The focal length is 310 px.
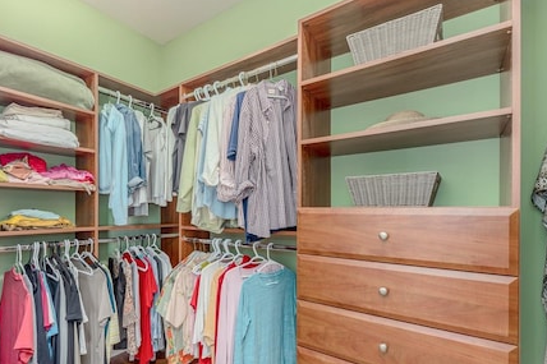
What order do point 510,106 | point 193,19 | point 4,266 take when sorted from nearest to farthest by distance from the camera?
point 510,106, point 4,266, point 193,19

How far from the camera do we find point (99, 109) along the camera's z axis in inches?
85.2

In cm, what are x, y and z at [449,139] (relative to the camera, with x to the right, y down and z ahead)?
(82, -19, 160)

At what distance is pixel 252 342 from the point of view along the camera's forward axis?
1612 mm

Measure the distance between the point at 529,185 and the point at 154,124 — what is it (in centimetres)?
233

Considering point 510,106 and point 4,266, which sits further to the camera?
point 4,266

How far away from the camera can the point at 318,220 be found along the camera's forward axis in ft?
4.82

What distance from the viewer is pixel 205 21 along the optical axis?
266 centimetres

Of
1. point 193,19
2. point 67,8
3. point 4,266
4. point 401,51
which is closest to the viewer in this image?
point 401,51

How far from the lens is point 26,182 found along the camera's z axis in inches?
66.0

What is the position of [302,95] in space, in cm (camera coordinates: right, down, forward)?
(13, -44, 168)

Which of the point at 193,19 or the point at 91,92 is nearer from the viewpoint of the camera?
the point at 91,92

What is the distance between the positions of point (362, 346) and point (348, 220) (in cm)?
53

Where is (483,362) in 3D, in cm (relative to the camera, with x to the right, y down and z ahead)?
(71, 62, 108)

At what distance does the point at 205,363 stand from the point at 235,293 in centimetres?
62

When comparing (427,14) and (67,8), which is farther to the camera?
(67,8)

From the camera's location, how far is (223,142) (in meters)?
1.84

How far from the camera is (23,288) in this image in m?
1.55

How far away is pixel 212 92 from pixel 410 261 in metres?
1.76

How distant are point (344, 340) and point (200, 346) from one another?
102 centimetres

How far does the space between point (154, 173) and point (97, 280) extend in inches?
34.0

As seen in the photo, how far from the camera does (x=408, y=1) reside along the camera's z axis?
1.58m

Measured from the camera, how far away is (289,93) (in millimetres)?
1840
